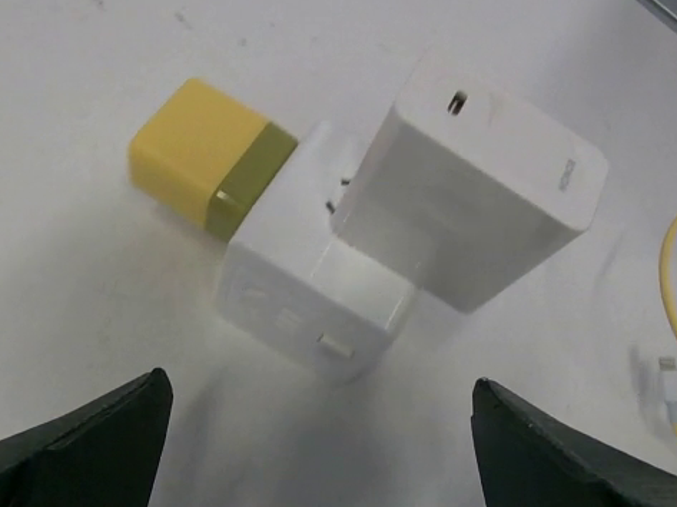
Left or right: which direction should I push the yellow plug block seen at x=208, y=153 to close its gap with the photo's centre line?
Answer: Right
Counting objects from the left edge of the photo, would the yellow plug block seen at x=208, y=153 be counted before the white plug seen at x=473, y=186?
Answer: Yes
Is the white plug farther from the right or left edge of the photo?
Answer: Left
